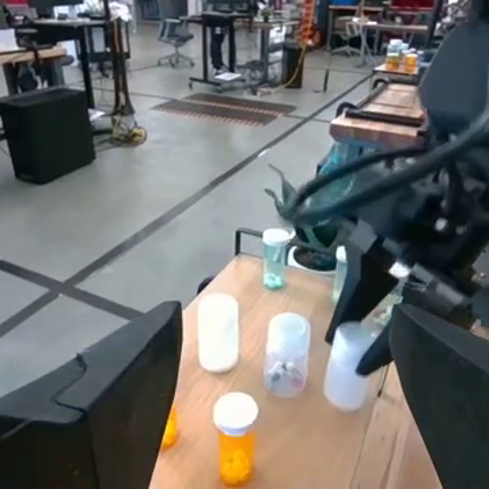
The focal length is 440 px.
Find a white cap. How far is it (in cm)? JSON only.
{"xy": [235, 408], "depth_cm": 26.3}
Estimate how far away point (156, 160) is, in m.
3.707
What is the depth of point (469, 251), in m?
0.299
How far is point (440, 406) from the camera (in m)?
0.085
